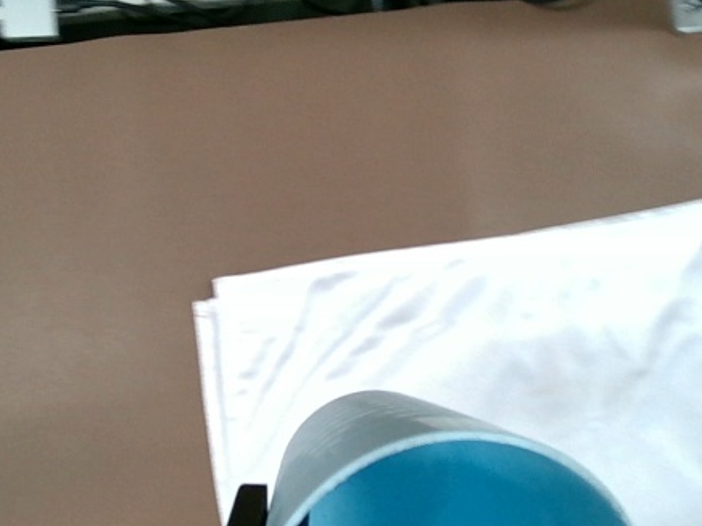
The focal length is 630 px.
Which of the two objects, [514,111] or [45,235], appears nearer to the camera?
[45,235]

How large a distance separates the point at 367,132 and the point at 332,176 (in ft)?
0.144

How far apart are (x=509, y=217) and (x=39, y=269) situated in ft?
1.171

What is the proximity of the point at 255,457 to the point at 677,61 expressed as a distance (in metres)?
0.455

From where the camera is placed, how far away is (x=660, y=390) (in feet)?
1.612

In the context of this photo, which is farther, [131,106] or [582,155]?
[582,155]

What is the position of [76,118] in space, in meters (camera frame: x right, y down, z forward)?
(-0.207, -0.109, 0.463)

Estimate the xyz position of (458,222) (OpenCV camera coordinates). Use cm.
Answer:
(8.1, -3.0, 48.7)

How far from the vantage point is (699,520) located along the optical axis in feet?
1.590

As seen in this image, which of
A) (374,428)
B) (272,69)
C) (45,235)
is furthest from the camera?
(272,69)

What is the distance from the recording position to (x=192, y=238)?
462 millimetres

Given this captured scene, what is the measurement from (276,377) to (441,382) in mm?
125

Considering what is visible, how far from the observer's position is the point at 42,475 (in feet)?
1.413

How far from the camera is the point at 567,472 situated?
14.7 centimetres

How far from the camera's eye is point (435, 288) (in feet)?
1.568

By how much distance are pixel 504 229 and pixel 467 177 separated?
4.9 cm

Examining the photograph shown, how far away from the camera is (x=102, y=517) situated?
1.419 ft

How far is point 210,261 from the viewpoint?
46.2cm

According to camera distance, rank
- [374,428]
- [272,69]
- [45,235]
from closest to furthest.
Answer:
[374,428] → [45,235] → [272,69]

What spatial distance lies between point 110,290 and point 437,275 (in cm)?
24.5

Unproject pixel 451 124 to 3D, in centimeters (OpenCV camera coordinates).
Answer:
(7.7, -10.6, 49.6)

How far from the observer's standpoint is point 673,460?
48.7 cm

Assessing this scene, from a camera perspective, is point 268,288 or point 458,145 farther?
point 458,145
